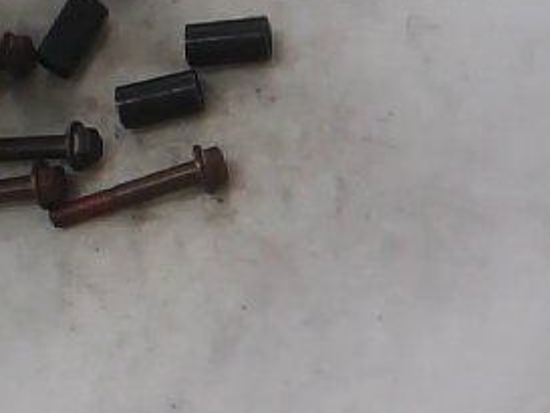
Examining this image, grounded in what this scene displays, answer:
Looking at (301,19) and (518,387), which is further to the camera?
(301,19)

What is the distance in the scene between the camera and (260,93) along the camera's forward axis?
40.7cm

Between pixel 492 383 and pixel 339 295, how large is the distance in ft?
0.206

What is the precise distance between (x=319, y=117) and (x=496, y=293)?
9.8 cm

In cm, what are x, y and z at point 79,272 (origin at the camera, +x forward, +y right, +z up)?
(38.9, -7.8, -2.7)

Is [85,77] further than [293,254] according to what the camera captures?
Yes

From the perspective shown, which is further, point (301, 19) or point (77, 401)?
point (301, 19)

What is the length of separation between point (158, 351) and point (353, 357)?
7.4 centimetres

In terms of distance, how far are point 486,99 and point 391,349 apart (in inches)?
4.15

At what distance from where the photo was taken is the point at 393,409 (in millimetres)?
354

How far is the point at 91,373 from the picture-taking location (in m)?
0.374

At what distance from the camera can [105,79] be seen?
1.374 feet

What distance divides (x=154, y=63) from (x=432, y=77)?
0.378 feet

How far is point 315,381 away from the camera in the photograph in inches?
14.23

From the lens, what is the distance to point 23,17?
436 millimetres

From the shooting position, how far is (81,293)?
38.6 centimetres

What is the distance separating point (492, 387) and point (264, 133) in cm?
13.2

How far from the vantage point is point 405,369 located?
14.12 inches

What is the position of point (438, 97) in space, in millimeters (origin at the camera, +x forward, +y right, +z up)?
(395, 63, 42)

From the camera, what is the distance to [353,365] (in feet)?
1.187

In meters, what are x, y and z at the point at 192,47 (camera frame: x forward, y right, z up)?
(0.402, -0.034, 0.065)
